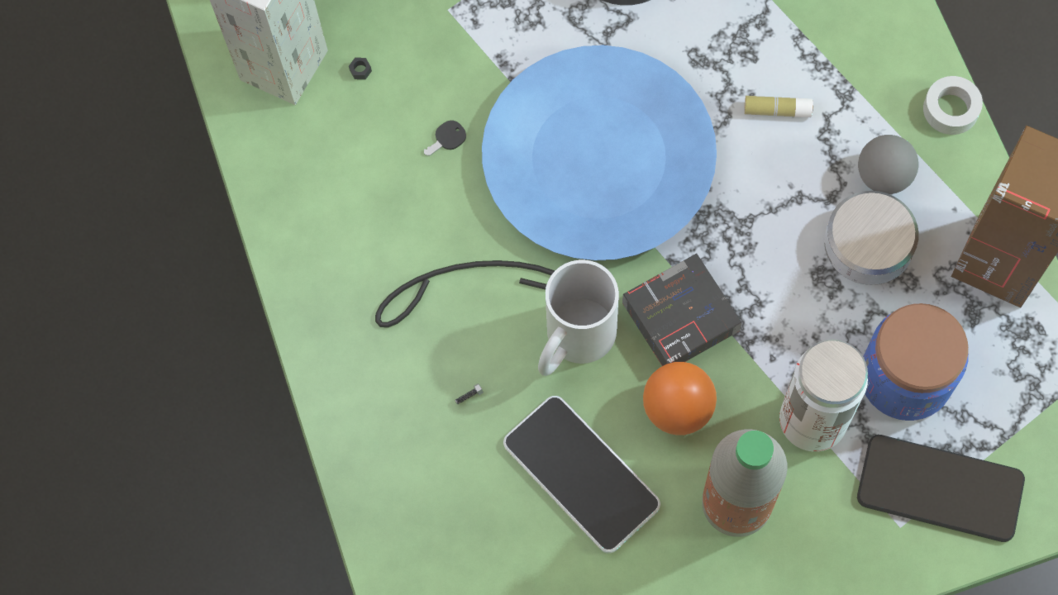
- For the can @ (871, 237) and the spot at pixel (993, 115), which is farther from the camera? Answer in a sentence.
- Seen from the camera, of the can @ (871, 237) and the spot at pixel (993, 115) the further one is the spot at pixel (993, 115).
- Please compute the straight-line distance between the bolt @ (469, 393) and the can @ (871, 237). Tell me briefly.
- Straight-line distance, the bolt @ (469, 393) to the can @ (871, 237): 0.40 meters.
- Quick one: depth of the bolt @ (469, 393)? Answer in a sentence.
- Looking through the camera, the bolt @ (469, 393) is about 1.76 meters away.
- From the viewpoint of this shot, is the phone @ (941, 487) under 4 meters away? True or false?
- True.
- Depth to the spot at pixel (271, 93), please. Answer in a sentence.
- The distance from the camera to the spot at pixel (271, 93) is 1.87 meters.
